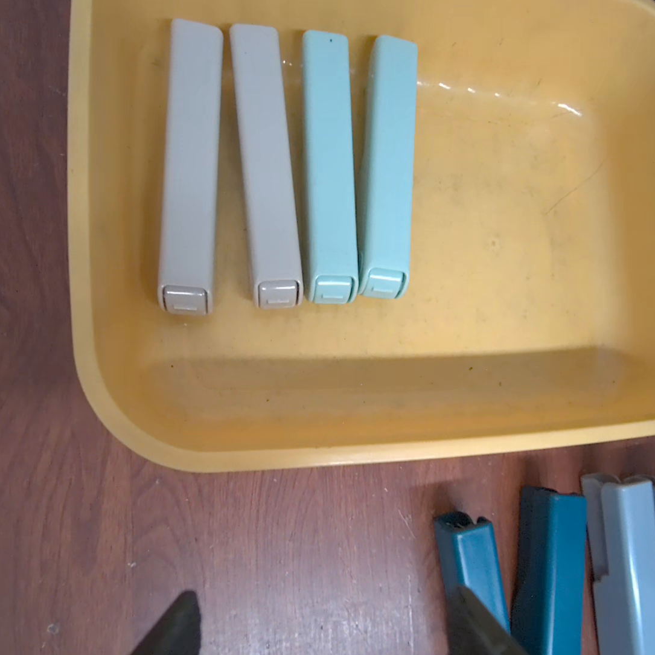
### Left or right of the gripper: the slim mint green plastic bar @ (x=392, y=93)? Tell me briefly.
Looks like right.

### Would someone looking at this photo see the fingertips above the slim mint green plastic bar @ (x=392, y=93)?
No.

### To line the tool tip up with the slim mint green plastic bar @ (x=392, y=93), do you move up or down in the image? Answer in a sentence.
It has to go up to point at the slim mint green plastic bar @ (x=392, y=93).

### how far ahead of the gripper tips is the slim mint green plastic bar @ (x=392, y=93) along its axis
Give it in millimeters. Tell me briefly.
About 217 millimetres.

